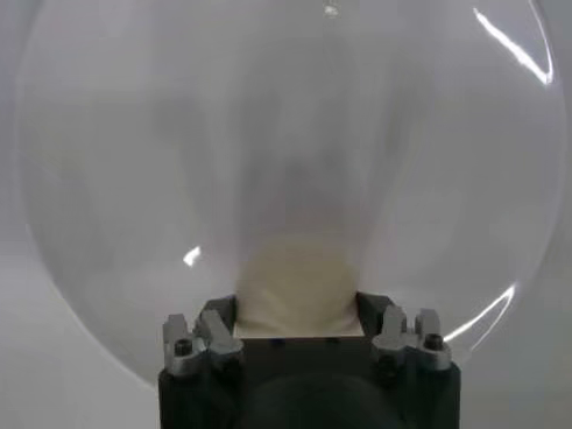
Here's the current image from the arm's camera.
[request] Which is the more distant of the surface at x=563, y=381 and the plate seen at x=147, y=175?
[reply] The surface at x=563, y=381, it's more distant.
[request] What distance is the surface at x=339, y=238 from the camera at? A rough figure will do.
[reply] Roughly 25 centimetres.
[request] Quick check: how far is the plate seen at x=147, y=175 from the surface at x=204, y=280? A rough figure will do.
[reply] Looks like 7 centimetres.
[request] I want to know how far the surface at x=235, y=241 is from the camera. A rough figure will do.
[reply] The surface at x=235, y=241 sits about 24 centimetres away.
[request] In this picture, how far from the camera is the surface at x=204, y=280? A rough figure will do.
[reply] 24 centimetres, roughly.
[request] what depth is the surface at x=338, y=50 at
A rough figure will do.
[reply] 24 centimetres from the camera.
[request] Distance of the surface at x=203, y=67 from the lens? A rough figure will do.
[reply] About 23 centimetres from the camera.
[request] Please give distance of the surface at x=454, y=247 from the surface at x=235, y=241. A rough figure will do.
[reply] I'd say 14 centimetres.
